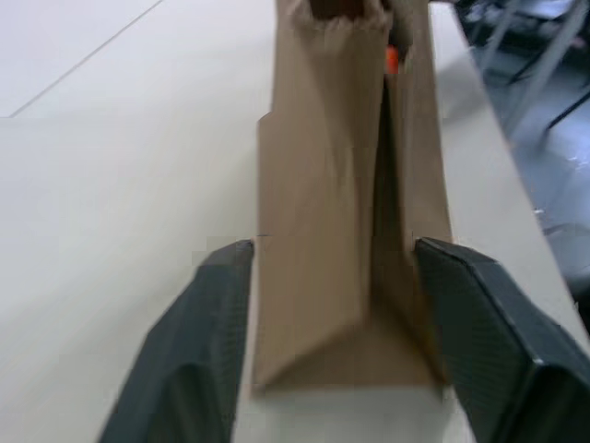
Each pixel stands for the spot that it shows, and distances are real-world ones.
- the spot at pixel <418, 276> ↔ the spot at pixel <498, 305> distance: 3 centimeters
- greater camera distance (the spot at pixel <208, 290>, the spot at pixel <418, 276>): the spot at pixel <418, 276>
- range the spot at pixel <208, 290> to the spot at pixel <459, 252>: 6 centimeters
